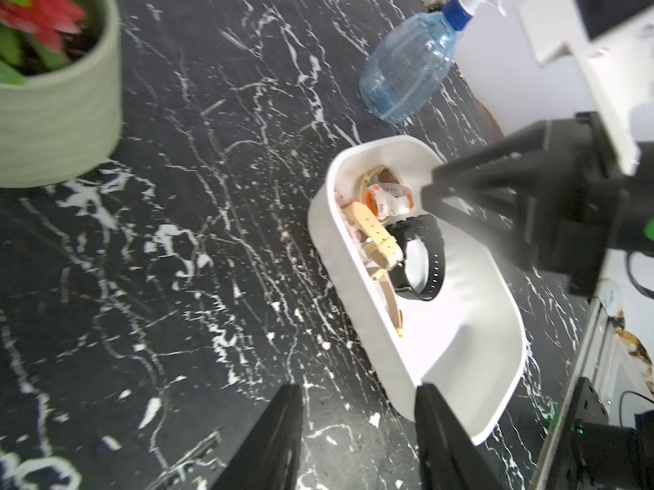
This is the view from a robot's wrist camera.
To point the jaws dead-on at the translucent blue spray bottle located at (406, 70), how much should they move horizontally and vertically in the gripper's frame, in centimeters? Positive means right and down.
[5.0, -8.2]
Is the gripper lined up with the black looped-strap watch located at (417, 230) to within 3.9 centimeters?
Nope
left or right for the storage box located at (463, 338)
right
camera to the storage box located at (463, 338) distance pls
Measure in centimeters.
34.0
How far is it, along the gripper's heading, from the fingertips to the black looped-strap watch located at (417, 230), in centimeters?
20.6
